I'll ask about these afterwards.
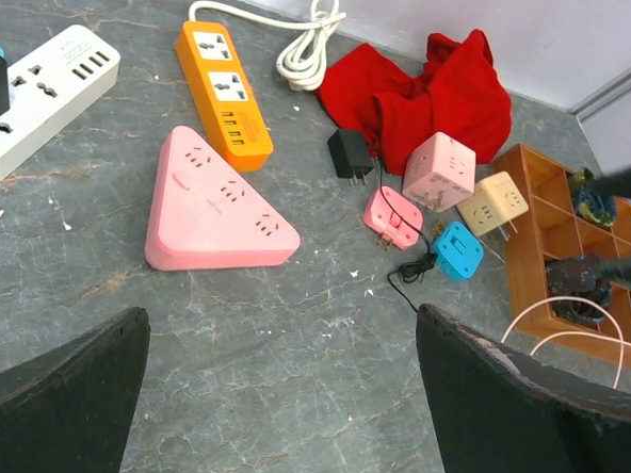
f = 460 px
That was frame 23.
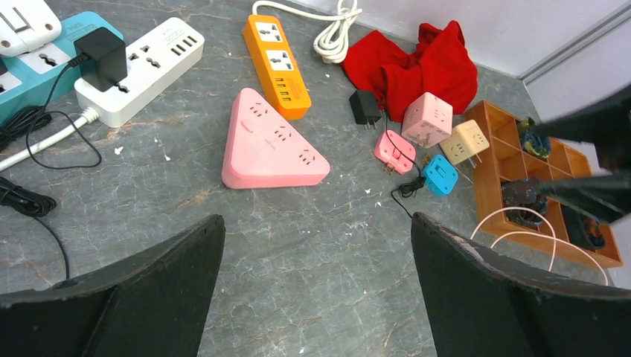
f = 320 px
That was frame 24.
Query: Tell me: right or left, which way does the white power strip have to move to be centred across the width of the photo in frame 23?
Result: Right.
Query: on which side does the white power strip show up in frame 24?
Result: Left.
